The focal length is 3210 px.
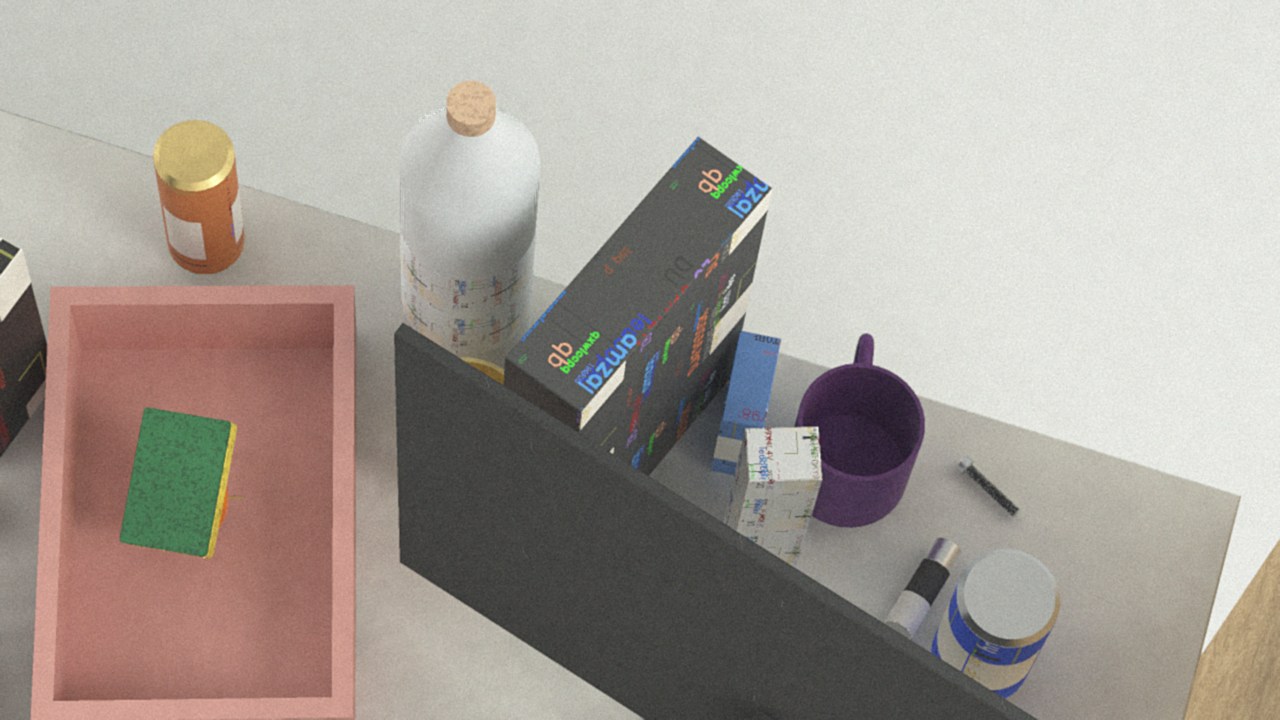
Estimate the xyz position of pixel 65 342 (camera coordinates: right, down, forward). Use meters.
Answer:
(-0.377, -0.011, 2.103)

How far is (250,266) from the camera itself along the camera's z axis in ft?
7.271

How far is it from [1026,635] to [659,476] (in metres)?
0.295

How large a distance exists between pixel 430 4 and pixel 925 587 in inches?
44.16

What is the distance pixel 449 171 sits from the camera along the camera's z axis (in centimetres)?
195.7

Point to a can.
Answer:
(998, 619)

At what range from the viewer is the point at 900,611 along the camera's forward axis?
2.119m

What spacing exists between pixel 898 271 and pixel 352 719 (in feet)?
3.573

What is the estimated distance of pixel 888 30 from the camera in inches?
121.09

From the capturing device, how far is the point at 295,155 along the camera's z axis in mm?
2983

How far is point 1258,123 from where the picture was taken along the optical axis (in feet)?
10.033

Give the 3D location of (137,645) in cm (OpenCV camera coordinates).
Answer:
(-32.9, 18.7, 209.6)

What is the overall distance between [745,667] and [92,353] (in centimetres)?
61.7

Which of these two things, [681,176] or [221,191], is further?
[221,191]

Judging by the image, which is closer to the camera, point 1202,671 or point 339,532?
point 339,532

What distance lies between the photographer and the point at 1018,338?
2950 millimetres

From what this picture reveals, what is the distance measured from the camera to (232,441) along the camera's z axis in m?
2.069

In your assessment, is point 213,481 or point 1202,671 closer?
point 213,481
